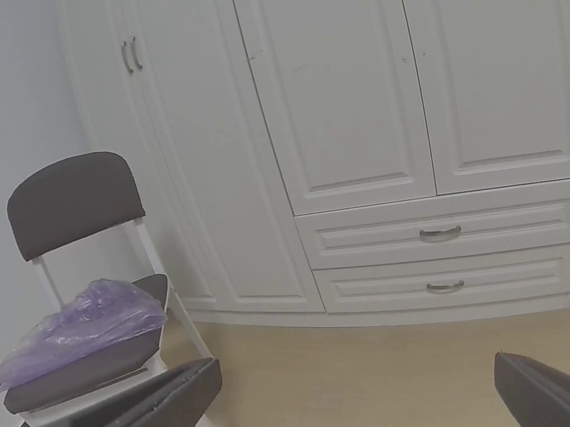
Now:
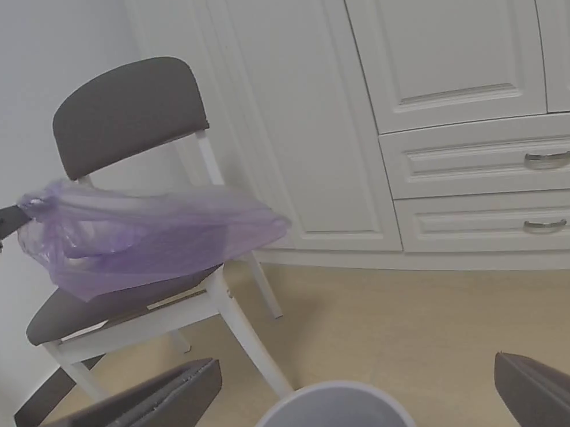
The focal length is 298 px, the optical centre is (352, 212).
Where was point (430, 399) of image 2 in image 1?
out of view
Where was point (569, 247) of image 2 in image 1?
[471, 302]
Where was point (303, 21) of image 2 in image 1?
[225, 116]
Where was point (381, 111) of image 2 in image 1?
[295, 197]
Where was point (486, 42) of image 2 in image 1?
[380, 138]
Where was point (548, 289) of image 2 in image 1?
[455, 340]
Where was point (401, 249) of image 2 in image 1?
[324, 310]
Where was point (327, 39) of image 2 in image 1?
[246, 134]
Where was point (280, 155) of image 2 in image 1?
[211, 230]
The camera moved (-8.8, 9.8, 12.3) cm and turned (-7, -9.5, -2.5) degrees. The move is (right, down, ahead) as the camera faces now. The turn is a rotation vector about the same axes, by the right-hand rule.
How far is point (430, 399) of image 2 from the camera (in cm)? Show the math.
In image 1: out of view, so can't triangulate
Estimated depth ≈ 54.7 cm
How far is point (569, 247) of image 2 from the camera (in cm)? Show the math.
In image 1: (471, 302)
Lens distortion: too large to triangulate
Estimated depth ≈ 69.1 cm
